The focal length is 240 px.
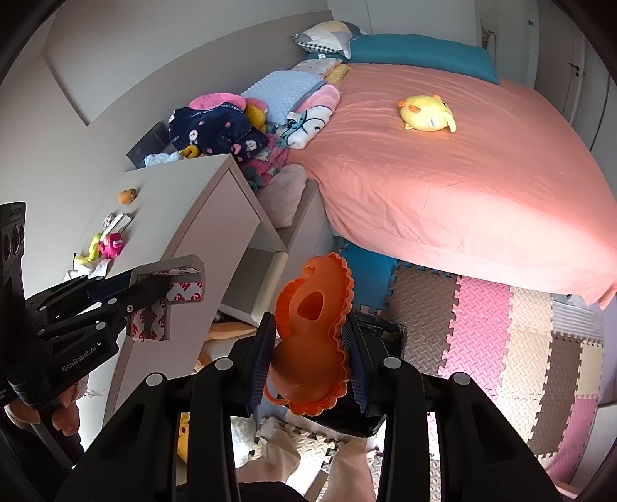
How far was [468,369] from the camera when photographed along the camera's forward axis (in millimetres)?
681

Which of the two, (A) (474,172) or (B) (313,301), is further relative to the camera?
(A) (474,172)

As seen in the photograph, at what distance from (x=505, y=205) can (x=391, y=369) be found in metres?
0.749

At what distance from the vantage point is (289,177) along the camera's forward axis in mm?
695

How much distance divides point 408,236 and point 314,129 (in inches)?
19.90

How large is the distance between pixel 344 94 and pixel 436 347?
1.199m

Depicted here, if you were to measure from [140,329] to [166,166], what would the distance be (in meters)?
0.434

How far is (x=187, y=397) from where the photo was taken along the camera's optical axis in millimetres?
61

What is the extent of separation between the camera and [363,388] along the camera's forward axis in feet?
0.231

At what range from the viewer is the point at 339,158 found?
704 mm

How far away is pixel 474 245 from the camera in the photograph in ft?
2.181

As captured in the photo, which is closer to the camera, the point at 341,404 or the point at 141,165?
the point at 141,165

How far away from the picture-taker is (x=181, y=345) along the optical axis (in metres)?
0.338

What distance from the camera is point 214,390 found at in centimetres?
6.1

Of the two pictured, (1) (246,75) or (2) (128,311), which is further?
(1) (246,75)

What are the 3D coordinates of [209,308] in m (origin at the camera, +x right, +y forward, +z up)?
(-0.180, 0.401, -0.089)

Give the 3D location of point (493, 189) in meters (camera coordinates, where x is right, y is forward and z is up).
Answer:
(0.557, 0.529, 0.210)

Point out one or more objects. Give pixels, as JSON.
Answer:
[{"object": "black bin", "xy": [385, 340]}]
